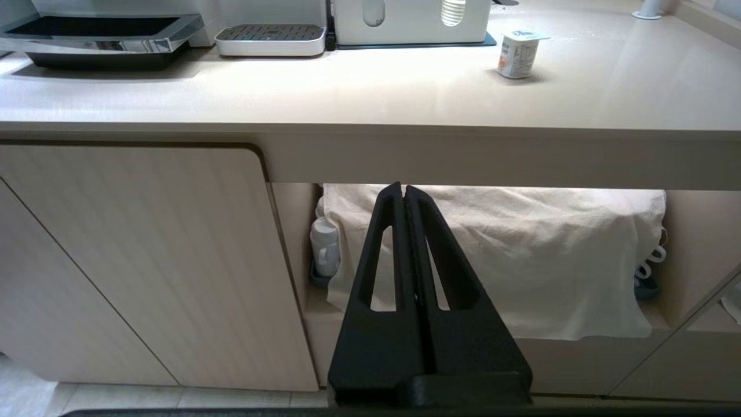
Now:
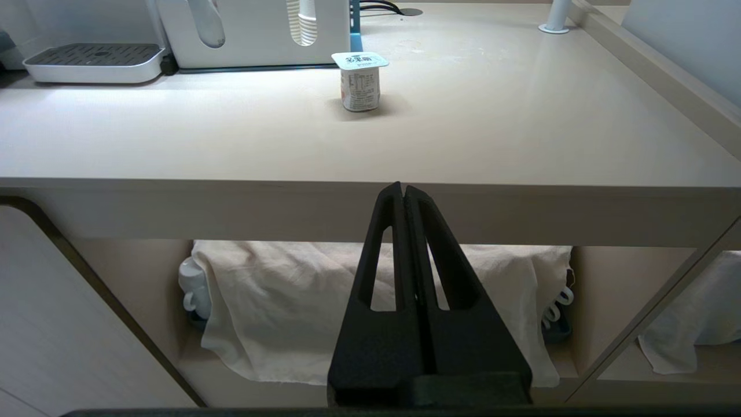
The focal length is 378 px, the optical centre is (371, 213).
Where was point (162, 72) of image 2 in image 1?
[325, 47]
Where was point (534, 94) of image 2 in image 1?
[657, 66]
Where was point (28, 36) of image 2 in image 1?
[209, 17]
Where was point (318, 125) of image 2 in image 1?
[488, 88]
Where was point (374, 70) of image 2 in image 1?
[536, 43]
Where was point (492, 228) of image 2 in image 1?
[646, 171]
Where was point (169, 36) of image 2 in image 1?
[335, 16]
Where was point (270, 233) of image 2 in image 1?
[455, 176]
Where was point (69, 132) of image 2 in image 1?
[279, 92]
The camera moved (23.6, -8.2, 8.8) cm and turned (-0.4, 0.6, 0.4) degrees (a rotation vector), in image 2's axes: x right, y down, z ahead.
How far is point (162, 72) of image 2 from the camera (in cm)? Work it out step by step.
In image 1: (325, 47)
Lens distortion: small
Corrected for the turn = (325, 47) rotated by (0.4, -0.6, -0.4) degrees = (320, 44)
Disparity in x = 320 − 162 = 158 px
Pixels from centre = 320 − 371 = -51 px
Depth = (focal length × move right − pixels from centre × move ahead) / disparity = (378 × 23.6 − (-51) × 8.8) / 158 = (8920.8 − (-448.8)) / 158 = 9369.6 / 158 = 59.3 cm
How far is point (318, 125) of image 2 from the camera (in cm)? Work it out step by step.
In image 1: (488, 88)
Lens distortion: small
Corrected for the turn = (488, 88) rotated by (0.4, -0.6, -0.4) degrees = (483, 85)
Disparity in x = 483 − 318 = 165 px
Pixels from centre = 483 − 371 = 112 px
Depth = (focal length × move right − pixels from centre × move ahead) / disparity = (378 × 23.6 − 112 × 8.8) / 165 = (8920.8 − 985.6) / 165 = 7935.2 / 165 = 48.1 cm
